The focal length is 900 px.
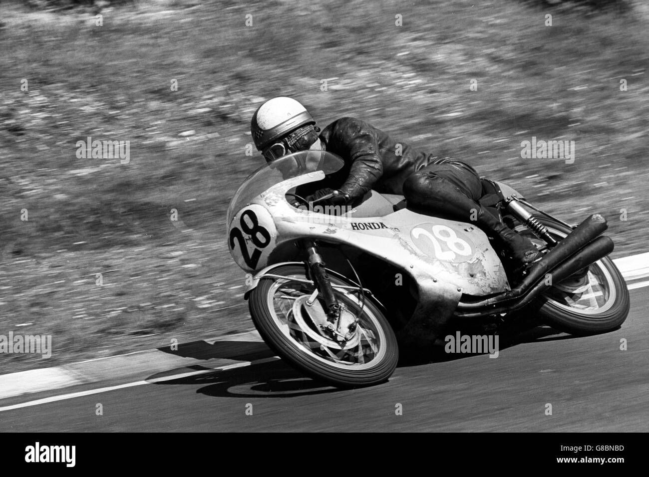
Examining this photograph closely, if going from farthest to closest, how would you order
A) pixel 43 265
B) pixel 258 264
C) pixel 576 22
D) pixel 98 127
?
pixel 576 22 → pixel 98 127 → pixel 43 265 → pixel 258 264

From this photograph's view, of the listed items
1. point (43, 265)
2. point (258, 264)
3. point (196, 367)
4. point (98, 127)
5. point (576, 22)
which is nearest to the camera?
point (258, 264)

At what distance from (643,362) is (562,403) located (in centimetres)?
80

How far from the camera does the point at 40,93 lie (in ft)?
42.0

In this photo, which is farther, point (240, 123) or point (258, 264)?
point (240, 123)

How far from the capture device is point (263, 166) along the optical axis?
17.8ft

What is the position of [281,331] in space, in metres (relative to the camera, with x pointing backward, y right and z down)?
(-4.73, -0.23, 0.49)

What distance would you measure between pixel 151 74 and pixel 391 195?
27.7 ft

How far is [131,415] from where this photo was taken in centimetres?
507

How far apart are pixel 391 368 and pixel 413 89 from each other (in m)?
8.77

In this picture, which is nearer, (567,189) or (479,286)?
(479,286)

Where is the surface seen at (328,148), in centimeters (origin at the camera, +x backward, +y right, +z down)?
(-569, 2, -57)

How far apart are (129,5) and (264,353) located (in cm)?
1021

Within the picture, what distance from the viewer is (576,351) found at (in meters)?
5.35

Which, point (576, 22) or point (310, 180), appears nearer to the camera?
point (310, 180)

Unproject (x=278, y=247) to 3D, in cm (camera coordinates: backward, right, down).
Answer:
(-511, -26, 5)

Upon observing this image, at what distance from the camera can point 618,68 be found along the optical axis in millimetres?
13648

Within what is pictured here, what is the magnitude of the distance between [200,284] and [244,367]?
255 centimetres

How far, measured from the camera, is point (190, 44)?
1410cm

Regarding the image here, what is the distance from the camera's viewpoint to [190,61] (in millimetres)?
13664

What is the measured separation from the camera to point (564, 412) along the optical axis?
4336 millimetres

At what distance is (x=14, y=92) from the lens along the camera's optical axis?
12.8 m

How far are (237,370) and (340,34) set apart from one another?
9.69m
